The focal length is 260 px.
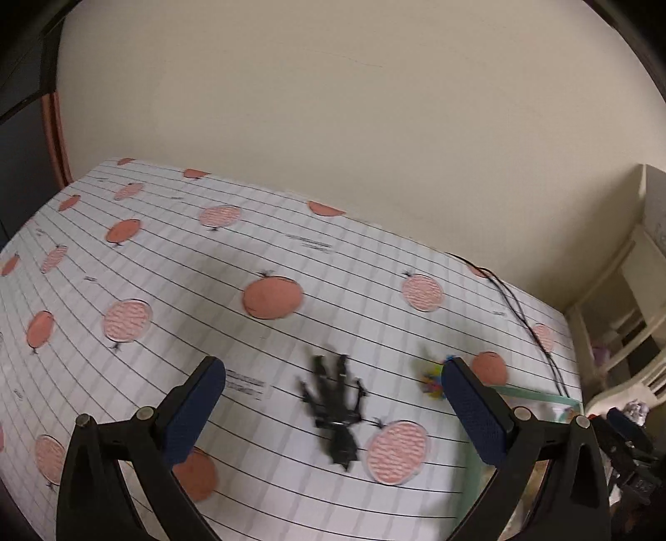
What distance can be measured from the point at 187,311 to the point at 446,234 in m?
0.455

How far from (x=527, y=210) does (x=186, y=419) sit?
53.6 cm

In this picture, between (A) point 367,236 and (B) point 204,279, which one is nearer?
(B) point 204,279

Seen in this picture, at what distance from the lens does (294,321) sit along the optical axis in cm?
27.1

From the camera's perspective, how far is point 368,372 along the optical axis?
248mm

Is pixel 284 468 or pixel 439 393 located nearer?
pixel 284 468

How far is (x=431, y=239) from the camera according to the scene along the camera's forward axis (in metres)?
0.477

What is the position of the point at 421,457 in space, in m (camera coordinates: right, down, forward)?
(0.086, 0.165, 0.195)

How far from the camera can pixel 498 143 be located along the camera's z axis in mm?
305

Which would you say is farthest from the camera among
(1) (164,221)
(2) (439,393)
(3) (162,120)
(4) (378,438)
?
(3) (162,120)

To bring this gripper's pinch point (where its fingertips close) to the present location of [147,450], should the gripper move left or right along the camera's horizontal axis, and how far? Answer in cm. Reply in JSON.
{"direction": "left", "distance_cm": 4.9}

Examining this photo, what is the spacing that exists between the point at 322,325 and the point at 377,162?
30.6 cm

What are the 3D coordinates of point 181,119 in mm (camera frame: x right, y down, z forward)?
(-358, -398, 433)

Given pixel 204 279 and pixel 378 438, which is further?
pixel 204 279

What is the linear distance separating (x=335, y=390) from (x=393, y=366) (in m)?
0.078

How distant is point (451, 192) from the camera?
398 millimetres

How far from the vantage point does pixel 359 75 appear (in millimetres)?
306

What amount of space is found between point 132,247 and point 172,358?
0.653 feet

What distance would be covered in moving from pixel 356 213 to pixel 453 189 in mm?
195

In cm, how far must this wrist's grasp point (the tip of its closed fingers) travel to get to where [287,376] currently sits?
11.9

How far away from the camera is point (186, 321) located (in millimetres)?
241

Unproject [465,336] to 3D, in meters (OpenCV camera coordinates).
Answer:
(0.175, 0.066, 0.300)

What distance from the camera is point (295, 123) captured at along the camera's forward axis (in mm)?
396

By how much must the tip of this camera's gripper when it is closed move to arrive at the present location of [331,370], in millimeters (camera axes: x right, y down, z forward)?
(0, 47, 111)

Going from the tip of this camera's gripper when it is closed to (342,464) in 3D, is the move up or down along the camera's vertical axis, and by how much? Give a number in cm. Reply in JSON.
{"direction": "down", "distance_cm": 10.8}

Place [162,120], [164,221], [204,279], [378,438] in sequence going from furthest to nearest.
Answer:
[162,120] → [164,221] → [204,279] → [378,438]

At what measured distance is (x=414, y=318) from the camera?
304 millimetres
